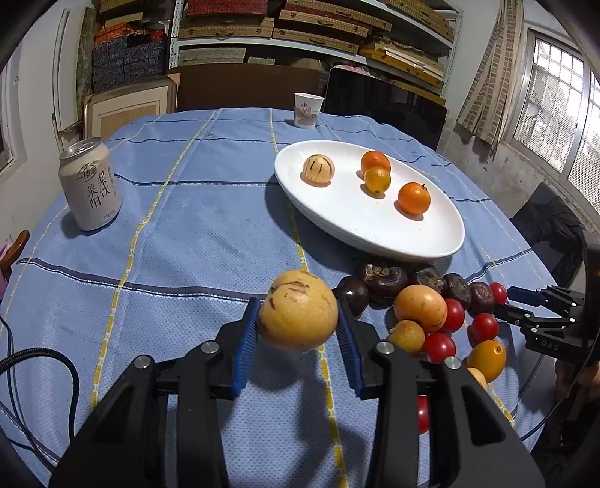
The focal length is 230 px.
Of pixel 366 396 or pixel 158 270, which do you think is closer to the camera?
pixel 366 396

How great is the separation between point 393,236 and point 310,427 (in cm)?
20.5

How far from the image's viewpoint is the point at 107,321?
123 millimetres

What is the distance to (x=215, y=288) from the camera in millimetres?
166

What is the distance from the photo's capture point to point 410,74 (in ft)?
3.651

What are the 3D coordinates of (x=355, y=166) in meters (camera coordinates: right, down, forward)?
(0.097, -0.132, 0.353)

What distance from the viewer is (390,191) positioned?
32.0 centimetres

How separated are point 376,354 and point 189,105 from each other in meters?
1.428

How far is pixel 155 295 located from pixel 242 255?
82 millimetres

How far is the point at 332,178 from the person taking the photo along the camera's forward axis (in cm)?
30.5

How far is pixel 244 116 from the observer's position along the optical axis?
52.4 cm

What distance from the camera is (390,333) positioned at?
5.85 inches

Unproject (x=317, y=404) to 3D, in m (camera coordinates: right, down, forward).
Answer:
(0.013, 0.097, 0.118)

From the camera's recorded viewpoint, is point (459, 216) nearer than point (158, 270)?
No

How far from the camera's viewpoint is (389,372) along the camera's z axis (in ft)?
0.200

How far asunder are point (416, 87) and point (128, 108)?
1870 mm

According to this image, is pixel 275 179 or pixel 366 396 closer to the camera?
pixel 366 396

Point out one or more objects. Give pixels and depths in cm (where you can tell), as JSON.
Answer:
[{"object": "small striped melon", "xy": [318, 169], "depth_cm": 26.9}, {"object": "cable", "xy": [44, 353]}, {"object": "paper cup", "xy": [307, 109], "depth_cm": 47.3}, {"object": "drink can", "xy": [90, 184]}, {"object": "white oval plate", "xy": [337, 221]}, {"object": "yellow striped melon", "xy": [298, 311], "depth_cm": 9.8}]
